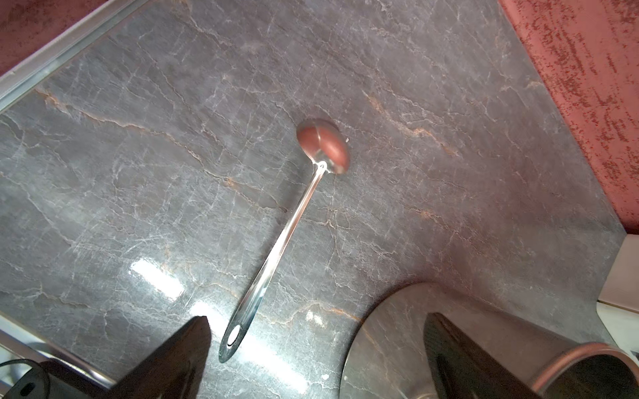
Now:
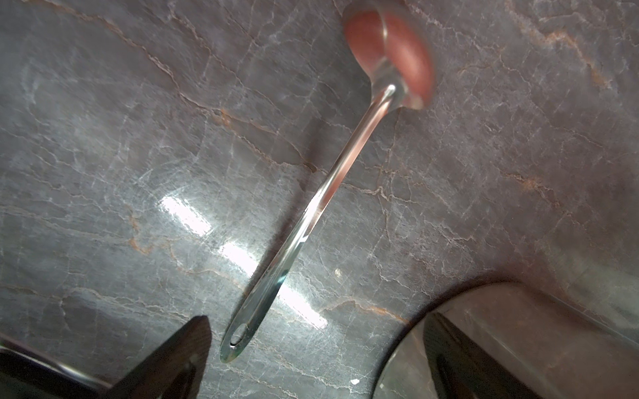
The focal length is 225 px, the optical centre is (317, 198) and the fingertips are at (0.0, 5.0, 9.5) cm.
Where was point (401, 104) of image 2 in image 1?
[332, 172]
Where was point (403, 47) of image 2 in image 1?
[329, 144]
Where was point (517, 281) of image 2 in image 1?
[433, 282]
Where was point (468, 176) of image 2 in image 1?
[384, 210]
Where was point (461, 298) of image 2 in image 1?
[395, 297]
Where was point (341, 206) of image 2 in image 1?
[304, 234]
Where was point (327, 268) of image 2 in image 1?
[297, 279]
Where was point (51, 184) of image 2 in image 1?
[116, 227]
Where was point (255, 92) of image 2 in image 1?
[249, 167]
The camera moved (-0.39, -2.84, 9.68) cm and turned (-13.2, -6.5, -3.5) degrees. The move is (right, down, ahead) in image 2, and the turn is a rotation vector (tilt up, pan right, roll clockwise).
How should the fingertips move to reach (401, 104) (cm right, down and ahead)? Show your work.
Match in image 1: (332, 172)
Lens distortion: small
With the camera's turn undone = (332, 172) rotated by (13.2, 6.5, 3.5) degrees = (363, 118)
Disparity in x = 363 − 401 = -38 px
Pixels from centre = 363 − 317 = 46 px
Depth = (focal length × move right − pixels from centre × move ahead) / disparity = (225 × (-0.39) − 46 × 9.68) / (-38) = (-87.75 − 445.28) / (-38) = -533.03 / (-38) = 14.0 cm
Right of the camera ≈ 5.3 cm
Down from the camera ≈ -5.5 cm
From the fingertips = (right, down, depth) − fingertips = (5.3, -5.5, 14.0) − (0.0, 5.0, 9.5) = (5.3, -10.5, 4.5) cm
If I closed now, would that point be between the fingertips? no
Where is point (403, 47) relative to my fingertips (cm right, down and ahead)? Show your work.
Match in image 1: (329, 144)
Lens distortion: small
With the camera's turn undone = (329, 144) rotated by (13.2, 6.5, 3.5) degrees = (363, 85)
Disparity in x = 363 − 403 = -40 px
Pixels from centre = 363 − 317 = 46 px
Depth = (focal length × move right − pixels from centre × move ahead) / disparity = (225 × (-0.39) − 46 × 9.68) / (-40) = (-87.75 − 445.28) / (-40) = -533.03 / (-40) = 13.3 cm
Right of the camera ≈ 5.1 cm
Down from the camera ≈ -8.4 cm
From the fingertips = (right, down, depth) − fingertips = (5.1, -8.4, 13.3) − (0.0, 5.0, 9.5) = (5.1, -13.4, 3.8) cm
If I closed now, would that point be between the fingertips? no
